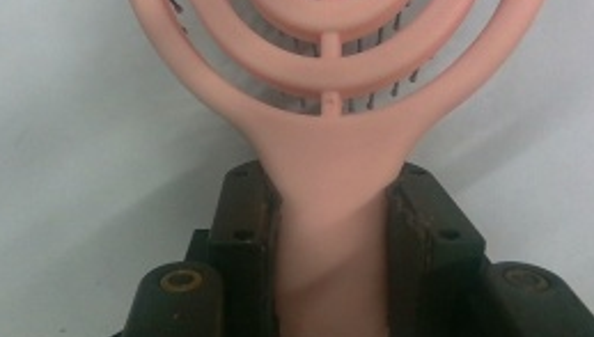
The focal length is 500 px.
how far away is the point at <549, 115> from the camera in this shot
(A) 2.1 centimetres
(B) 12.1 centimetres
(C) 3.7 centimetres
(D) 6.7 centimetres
B
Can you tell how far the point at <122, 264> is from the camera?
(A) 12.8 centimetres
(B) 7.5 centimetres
A
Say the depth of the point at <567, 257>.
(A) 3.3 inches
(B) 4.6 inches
B
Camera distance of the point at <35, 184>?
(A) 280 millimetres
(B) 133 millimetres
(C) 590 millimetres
B
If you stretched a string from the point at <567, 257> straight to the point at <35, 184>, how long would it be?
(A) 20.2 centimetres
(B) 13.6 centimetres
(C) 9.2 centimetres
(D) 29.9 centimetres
B
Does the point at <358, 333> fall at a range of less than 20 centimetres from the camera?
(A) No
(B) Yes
B
